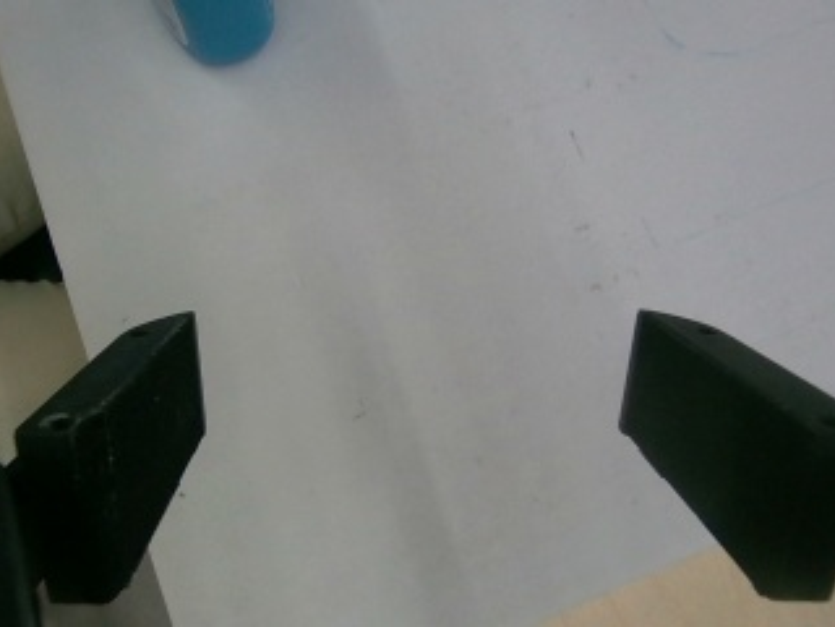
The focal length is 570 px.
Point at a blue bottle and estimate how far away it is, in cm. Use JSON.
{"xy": [223, 30], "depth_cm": 23.7}
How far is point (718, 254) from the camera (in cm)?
25.3
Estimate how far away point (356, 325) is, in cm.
24.5
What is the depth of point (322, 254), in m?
0.25
